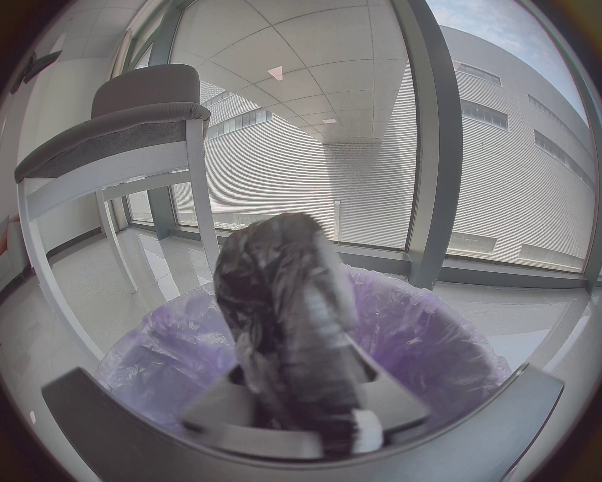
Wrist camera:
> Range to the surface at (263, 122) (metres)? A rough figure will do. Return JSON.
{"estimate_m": 0.56}
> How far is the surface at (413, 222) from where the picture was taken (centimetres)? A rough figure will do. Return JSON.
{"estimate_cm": 47}
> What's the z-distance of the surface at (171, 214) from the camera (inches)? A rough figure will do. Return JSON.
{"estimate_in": 38}
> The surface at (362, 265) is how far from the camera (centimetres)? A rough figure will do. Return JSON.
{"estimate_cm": 54}
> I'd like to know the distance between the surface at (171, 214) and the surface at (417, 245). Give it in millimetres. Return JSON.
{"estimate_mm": 1412}
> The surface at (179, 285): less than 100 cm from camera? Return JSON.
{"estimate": true}
